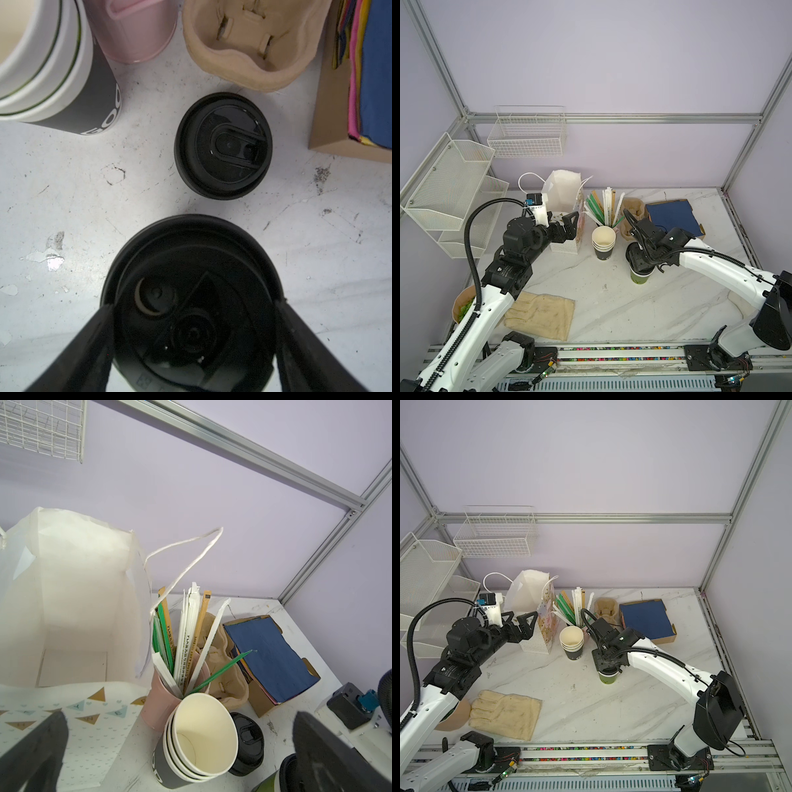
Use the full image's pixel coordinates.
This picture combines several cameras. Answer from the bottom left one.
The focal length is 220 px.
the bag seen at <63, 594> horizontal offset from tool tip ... 18.4 cm left.
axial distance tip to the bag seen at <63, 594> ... 24.5 cm.
